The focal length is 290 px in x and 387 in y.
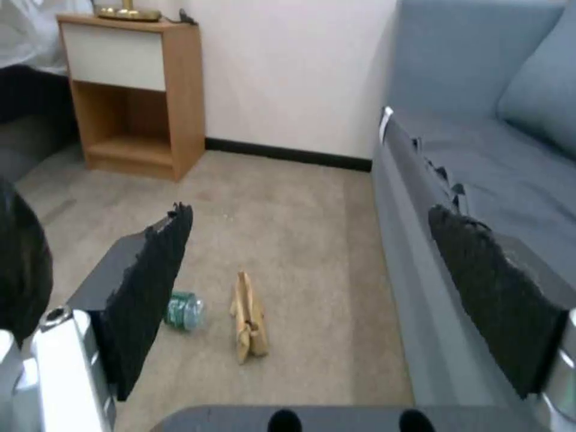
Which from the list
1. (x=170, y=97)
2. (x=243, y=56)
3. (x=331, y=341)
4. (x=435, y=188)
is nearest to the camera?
(x=435, y=188)

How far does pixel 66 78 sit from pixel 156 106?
35.3cm

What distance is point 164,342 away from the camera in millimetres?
659

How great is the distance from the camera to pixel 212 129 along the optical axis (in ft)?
4.768

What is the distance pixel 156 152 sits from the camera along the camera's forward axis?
1234 millimetres

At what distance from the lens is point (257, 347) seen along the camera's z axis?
2.109ft

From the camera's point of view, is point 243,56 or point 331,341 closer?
point 331,341

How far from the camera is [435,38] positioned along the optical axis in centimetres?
105.0

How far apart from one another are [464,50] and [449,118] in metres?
0.224

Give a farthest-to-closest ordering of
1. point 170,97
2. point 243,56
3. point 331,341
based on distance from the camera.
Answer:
point 243,56
point 170,97
point 331,341

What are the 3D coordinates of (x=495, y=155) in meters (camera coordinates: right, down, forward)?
(0.490, -0.108, 0.691)

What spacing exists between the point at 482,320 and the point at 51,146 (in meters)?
1.663

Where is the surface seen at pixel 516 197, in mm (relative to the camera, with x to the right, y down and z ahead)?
(400, -24, 510)

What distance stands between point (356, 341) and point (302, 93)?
3.004ft

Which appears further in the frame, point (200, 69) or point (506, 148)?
point (200, 69)

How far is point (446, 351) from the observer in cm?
45.2

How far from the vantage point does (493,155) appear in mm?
690

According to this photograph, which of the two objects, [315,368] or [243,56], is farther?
[243,56]

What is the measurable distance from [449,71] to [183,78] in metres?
1.023

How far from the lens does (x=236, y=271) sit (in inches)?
33.32

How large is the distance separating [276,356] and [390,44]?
3.503ft

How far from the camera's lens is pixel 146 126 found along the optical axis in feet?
4.769

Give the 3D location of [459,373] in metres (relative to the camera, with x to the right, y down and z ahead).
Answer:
(0.238, 0.165, 0.406)
